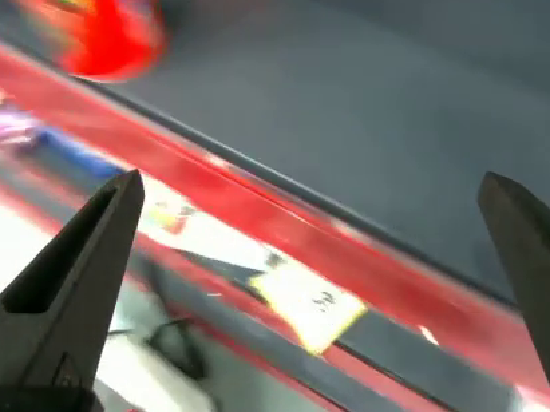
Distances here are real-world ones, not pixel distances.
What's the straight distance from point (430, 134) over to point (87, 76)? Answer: about 0.204 m
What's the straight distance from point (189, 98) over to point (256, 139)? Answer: about 0.050 m
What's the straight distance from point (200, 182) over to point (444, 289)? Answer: about 0.144 m
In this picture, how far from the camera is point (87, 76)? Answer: about 0.264 m
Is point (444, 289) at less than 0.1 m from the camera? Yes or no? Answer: no
